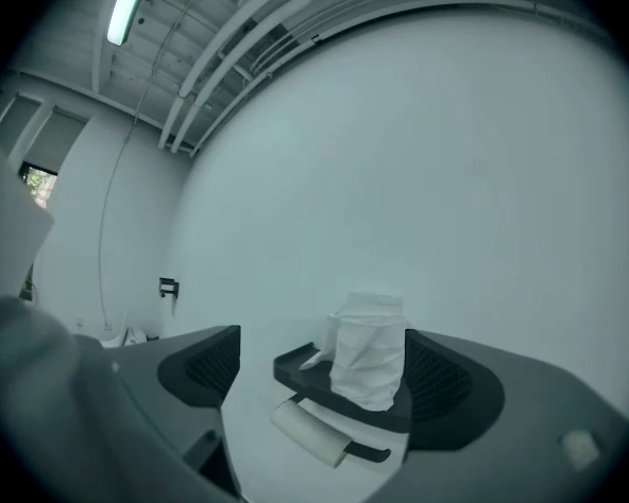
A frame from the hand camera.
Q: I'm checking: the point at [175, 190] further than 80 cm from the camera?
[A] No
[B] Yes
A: B
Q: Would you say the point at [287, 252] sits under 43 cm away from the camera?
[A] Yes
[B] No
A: A
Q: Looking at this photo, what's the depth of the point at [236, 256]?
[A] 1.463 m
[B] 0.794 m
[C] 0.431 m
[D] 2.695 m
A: C
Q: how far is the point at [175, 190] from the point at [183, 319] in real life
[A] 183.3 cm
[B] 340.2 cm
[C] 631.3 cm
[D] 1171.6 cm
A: A
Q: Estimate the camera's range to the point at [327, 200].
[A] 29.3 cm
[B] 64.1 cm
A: A
